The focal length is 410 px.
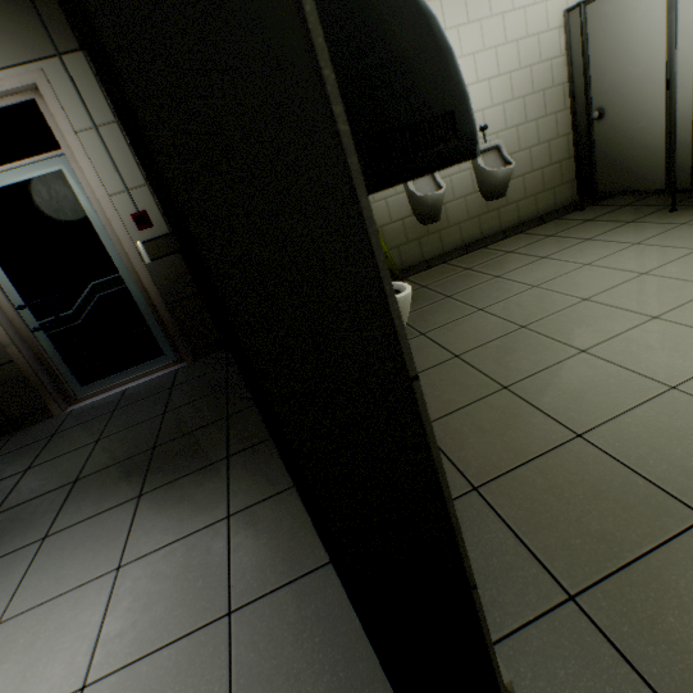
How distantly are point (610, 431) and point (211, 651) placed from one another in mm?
1670

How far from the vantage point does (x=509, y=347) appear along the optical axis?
246 cm

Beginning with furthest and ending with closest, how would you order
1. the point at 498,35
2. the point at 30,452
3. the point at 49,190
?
1. the point at 498,35
2. the point at 49,190
3. the point at 30,452

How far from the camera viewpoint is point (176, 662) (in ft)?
4.45

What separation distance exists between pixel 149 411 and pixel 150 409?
43 millimetres

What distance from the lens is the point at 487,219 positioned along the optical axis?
4.52 m

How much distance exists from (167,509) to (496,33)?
16.0 feet

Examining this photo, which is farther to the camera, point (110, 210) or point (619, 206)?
point (619, 206)

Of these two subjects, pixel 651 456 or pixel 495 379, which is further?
pixel 495 379

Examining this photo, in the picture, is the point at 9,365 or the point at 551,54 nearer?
the point at 9,365

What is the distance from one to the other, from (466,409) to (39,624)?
2.05m

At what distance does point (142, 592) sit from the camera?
65.9 inches

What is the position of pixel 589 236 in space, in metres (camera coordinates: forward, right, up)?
(3.82, 2.33, 1.05)

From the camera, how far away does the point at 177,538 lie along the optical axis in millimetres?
1893

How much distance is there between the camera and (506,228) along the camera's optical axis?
461cm

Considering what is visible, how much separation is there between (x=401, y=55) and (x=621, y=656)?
1.37m

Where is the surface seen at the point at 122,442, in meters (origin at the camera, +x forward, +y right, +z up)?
(2.98, -1.58, -0.69)

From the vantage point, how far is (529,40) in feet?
13.3

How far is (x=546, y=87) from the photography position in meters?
4.23

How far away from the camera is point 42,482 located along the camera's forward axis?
2.82 meters

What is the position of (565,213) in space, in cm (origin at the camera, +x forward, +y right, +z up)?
(473, 259, 157)

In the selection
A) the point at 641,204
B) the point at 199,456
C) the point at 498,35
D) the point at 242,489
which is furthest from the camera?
the point at 641,204

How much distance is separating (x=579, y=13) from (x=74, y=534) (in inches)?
227
